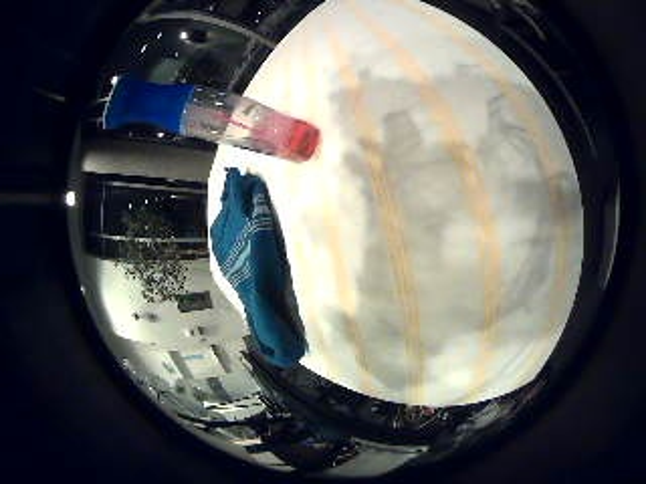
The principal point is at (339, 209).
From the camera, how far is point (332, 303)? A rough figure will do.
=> 6 inches
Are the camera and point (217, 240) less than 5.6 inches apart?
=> no
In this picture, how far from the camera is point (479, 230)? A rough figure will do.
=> 3 inches
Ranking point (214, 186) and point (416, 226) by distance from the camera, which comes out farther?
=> point (214, 186)
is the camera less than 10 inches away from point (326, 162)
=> yes
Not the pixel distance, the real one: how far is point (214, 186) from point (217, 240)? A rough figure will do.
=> 26 inches
